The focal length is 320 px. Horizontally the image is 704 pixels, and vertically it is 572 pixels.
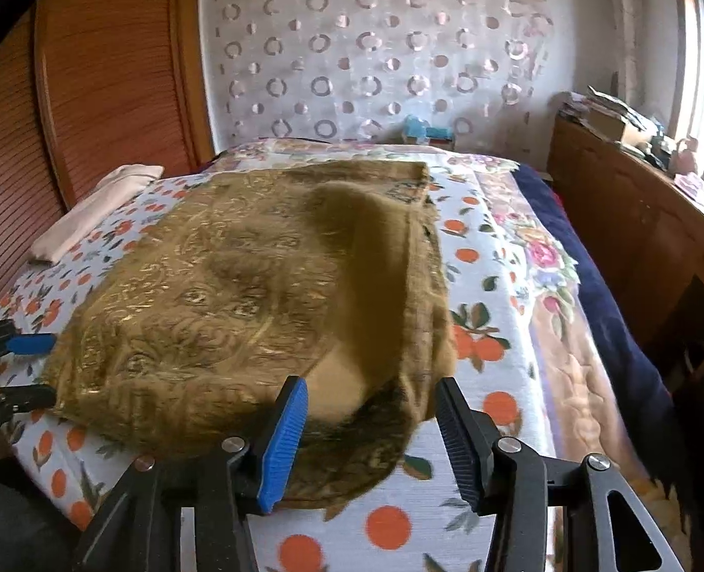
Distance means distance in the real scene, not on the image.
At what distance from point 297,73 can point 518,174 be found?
149.8 centimetres

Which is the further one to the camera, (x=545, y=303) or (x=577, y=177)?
(x=577, y=177)

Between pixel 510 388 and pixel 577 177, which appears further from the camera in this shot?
pixel 577 177

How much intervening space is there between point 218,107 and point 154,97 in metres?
1.16

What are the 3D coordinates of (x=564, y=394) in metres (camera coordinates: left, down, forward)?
(-0.398, 0.201, 0.477)

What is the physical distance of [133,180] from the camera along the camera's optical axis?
0.45 metres

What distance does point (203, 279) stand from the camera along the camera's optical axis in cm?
23.3

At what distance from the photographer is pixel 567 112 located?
1.44m

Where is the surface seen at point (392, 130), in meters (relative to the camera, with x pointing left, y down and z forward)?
(-0.245, -1.014, 1.887)

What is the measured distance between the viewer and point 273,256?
0.24 m

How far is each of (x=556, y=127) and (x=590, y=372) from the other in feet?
5.96

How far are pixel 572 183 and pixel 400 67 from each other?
1.24 metres

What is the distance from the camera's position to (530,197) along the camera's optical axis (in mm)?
1010

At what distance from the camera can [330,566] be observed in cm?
12.2

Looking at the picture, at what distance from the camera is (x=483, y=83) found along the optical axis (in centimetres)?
154.3

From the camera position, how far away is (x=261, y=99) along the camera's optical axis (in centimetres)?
184.0

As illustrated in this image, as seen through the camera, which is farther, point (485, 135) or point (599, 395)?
point (485, 135)

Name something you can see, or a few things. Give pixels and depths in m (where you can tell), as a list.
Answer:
- wooden cabinet (644,222)
- cloth (250,304): 0.206 m
- circle-patterned curtain (373,59): 1.588 m
